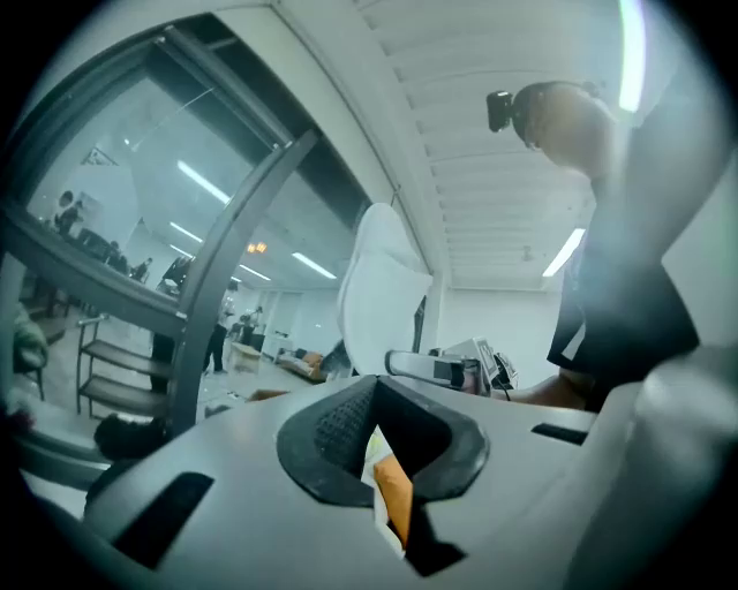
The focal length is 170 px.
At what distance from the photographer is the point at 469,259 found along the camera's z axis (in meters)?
2.658

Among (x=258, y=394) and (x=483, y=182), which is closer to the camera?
(x=258, y=394)

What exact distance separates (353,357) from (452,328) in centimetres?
315.5

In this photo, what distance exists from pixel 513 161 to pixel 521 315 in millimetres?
2566

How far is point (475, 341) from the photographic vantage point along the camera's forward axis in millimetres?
219

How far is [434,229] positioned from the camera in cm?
195.4

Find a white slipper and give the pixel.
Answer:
(379,288)

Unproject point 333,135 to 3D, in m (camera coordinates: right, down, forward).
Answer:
(-0.215, -0.864, 0.750)

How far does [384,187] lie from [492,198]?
1.247 metres

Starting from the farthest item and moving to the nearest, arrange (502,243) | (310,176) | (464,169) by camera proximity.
(502,243) > (464,169) > (310,176)

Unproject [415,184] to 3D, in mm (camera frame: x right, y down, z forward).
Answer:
(390, -984, 1418)

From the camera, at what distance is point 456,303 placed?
3088 millimetres

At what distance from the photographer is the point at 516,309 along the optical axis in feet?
8.600

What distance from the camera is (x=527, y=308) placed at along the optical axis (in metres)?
2.538

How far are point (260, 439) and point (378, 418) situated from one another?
0.241ft

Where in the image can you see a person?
(623, 301)

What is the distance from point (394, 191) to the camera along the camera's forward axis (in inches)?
57.68

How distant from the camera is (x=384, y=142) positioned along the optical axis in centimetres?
109.1
